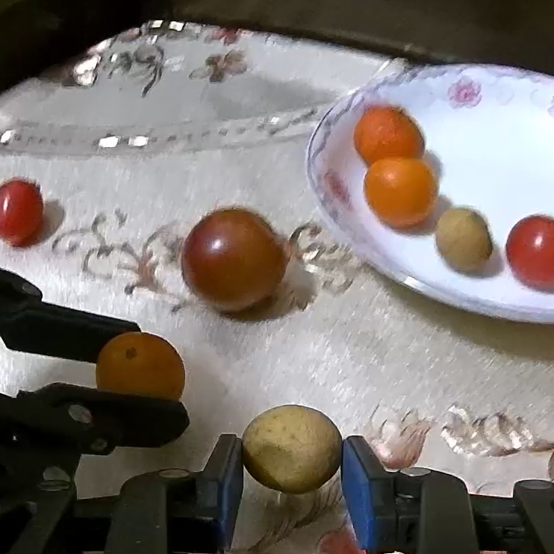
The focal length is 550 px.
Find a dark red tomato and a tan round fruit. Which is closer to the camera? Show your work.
Dark red tomato: pixel (543, 251), depth ≈ 19.8 cm
Tan round fruit: pixel (290, 443), depth ≈ 13.4 cm
Compare the depths: 13.4 < 19.8
Answer: tan round fruit
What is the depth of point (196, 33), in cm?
39.3
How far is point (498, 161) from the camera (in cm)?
26.5
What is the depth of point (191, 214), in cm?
27.1
